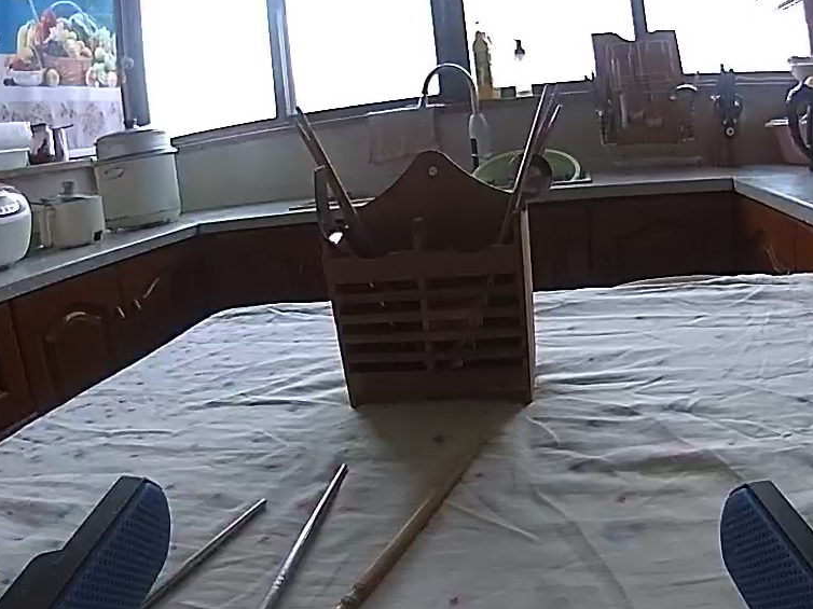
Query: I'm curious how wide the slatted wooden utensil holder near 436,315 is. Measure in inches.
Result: 5.9 inches.
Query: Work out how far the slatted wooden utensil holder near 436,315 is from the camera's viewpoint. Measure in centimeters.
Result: 48.4 centimeters.
